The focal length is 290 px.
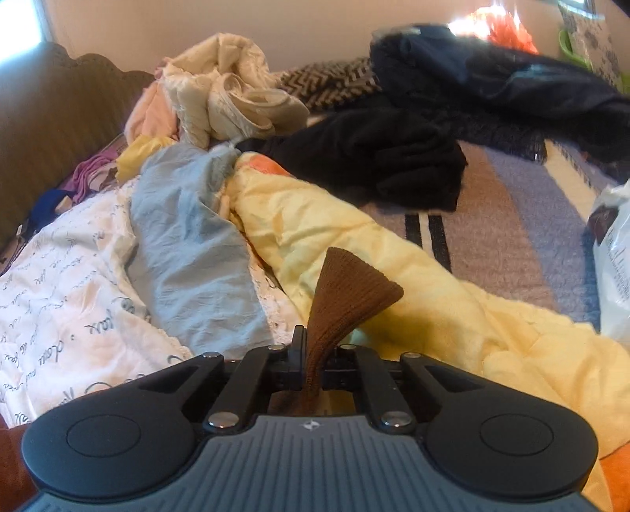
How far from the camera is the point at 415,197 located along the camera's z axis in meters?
0.28

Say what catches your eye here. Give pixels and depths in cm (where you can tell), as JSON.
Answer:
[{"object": "white plastic bag", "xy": [614, 260]}, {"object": "light blue garment", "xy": [189, 236], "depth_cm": 23.0}, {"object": "yellow quilt", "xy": [394, 276]}]

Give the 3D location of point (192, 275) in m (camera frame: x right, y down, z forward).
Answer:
(-0.090, 0.008, 0.208)

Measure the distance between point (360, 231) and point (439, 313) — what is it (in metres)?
0.08

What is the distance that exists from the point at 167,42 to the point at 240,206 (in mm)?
2007

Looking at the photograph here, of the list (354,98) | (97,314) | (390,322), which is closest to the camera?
(390,322)

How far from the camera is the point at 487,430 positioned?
0.05 m

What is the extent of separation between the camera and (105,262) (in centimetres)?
22.0

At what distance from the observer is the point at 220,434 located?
0.05 meters

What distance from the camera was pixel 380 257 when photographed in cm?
16.5

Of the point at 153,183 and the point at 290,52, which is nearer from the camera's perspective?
the point at 153,183

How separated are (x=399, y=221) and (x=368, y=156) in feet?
0.23

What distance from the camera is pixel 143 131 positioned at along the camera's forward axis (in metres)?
0.50

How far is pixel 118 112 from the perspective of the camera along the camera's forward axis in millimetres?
1234

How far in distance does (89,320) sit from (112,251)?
0.07 meters

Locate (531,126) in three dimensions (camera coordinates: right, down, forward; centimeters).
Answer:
(33.5, -21.2, 31.9)

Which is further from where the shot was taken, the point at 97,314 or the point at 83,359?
the point at 97,314

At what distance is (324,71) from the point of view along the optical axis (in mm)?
471
